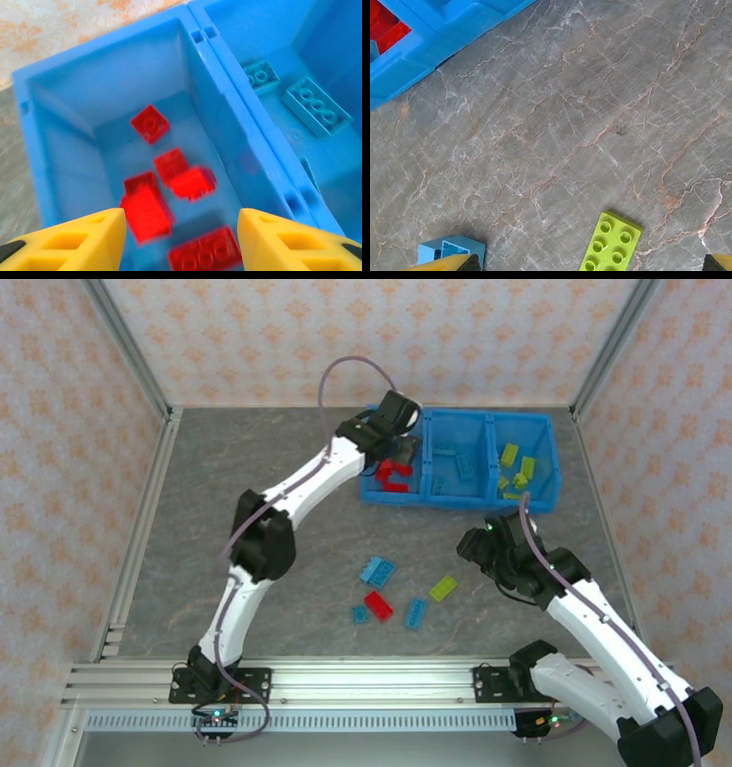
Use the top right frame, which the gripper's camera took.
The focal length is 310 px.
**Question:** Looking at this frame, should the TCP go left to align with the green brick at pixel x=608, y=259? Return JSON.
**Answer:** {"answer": false}

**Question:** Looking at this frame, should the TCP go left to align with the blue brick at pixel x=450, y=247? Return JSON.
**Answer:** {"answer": true}

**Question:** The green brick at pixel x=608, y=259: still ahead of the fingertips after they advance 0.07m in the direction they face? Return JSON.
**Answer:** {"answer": true}

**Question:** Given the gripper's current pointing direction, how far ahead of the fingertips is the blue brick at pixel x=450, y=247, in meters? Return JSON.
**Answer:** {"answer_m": 0.136}

